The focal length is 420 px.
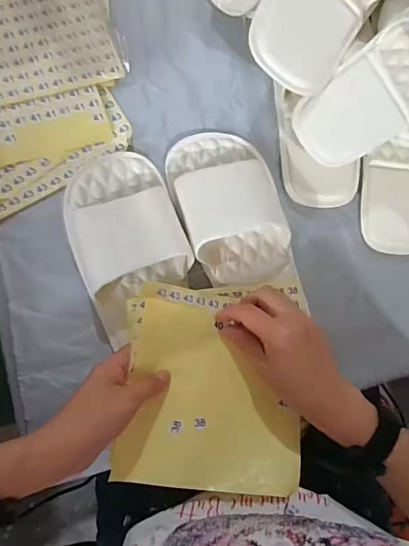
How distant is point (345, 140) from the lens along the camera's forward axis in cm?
41.2

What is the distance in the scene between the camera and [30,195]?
1.365 ft

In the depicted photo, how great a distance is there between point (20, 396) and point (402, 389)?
93.9 centimetres

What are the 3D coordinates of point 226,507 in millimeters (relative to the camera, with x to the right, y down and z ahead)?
(19, 206, 350)

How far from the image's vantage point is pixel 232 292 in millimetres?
407

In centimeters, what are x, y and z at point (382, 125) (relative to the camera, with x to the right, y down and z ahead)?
(16.9, -13.8, 40.5)

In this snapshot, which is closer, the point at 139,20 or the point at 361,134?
the point at 361,134

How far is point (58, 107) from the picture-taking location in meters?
0.430

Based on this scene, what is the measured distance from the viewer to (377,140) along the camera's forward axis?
0.406 metres

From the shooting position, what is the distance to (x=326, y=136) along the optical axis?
1.361 feet

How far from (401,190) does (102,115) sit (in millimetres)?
316

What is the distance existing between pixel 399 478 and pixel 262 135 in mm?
365

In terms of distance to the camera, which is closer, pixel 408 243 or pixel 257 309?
pixel 257 309

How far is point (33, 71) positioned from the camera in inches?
16.89

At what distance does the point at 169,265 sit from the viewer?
0.410 metres

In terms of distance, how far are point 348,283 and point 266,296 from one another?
118mm

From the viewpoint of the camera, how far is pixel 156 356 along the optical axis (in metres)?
0.371

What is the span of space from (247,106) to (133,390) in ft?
1.028

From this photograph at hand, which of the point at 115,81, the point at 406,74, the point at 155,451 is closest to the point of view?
the point at 155,451

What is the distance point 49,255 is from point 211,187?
16.5 centimetres

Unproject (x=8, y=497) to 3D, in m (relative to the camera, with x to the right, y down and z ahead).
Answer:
(-0.134, 0.155, 0.283)

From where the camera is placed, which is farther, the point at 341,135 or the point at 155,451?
the point at 341,135

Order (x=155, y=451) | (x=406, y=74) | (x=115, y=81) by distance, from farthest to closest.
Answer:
(x=115, y=81), (x=406, y=74), (x=155, y=451)
